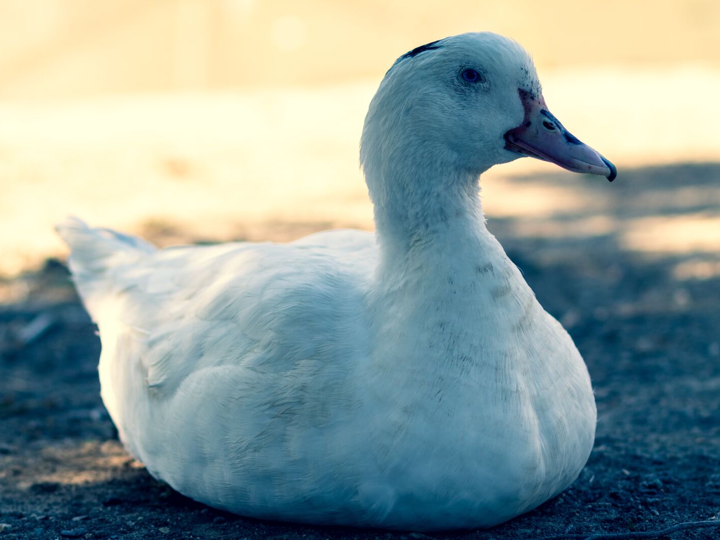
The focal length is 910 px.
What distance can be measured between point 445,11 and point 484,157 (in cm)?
1379

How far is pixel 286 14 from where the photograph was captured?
48.1 feet

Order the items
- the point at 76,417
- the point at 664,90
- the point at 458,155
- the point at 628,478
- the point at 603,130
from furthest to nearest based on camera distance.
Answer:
the point at 664,90 → the point at 603,130 → the point at 76,417 → the point at 628,478 → the point at 458,155

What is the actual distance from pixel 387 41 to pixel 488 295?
13.0 m

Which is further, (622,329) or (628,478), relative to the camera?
(622,329)

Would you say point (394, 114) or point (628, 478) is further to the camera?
point (628, 478)

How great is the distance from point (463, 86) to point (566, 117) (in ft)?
32.5

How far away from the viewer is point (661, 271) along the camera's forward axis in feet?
22.0

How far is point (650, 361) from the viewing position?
5.08 m

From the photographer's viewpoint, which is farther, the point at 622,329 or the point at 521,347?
the point at 622,329

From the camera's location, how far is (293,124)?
485 inches

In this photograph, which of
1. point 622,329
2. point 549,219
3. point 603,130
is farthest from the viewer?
point 603,130

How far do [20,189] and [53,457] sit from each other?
5.32 metres

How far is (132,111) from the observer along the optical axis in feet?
42.7

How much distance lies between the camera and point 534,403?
9.39 feet

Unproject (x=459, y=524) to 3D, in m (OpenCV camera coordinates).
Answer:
(0.31, 0.79, 2.81)

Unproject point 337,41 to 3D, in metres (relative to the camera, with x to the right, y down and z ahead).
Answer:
(-0.38, -3.85, 15.25)

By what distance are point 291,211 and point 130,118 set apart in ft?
15.6

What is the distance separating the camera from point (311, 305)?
297 centimetres

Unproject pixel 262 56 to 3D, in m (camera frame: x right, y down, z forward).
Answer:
(-1.59, -3.50, 14.84)

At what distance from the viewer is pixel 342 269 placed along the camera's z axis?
3.21 m

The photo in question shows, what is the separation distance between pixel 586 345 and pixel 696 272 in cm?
168

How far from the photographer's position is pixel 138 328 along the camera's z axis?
3.63m
